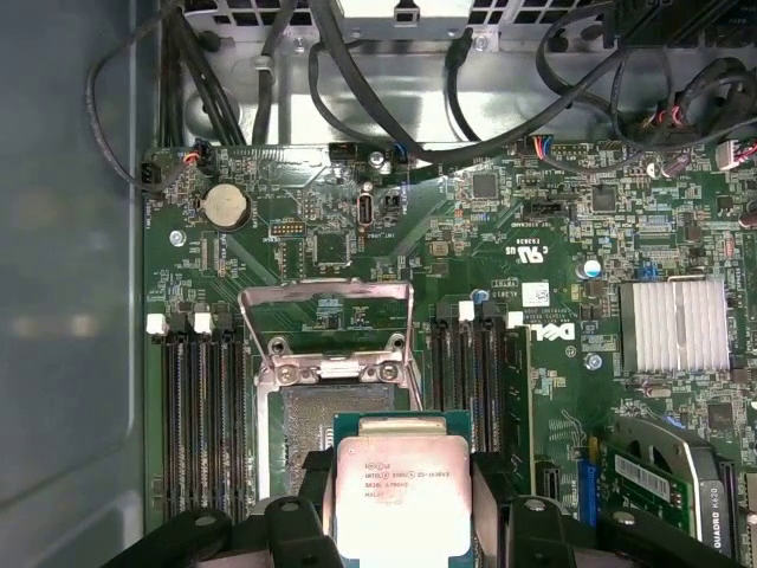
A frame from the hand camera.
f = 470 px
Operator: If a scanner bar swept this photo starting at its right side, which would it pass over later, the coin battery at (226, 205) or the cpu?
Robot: The coin battery.
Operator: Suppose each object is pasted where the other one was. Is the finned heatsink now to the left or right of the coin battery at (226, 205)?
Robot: Left.
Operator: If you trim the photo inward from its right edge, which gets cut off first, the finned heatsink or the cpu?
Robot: The finned heatsink.
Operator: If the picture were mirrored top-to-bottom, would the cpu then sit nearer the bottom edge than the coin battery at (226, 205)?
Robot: No.
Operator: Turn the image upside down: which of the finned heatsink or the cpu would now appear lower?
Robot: The finned heatsink.
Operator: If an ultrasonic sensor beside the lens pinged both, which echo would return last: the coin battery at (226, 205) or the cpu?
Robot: The coin battery.
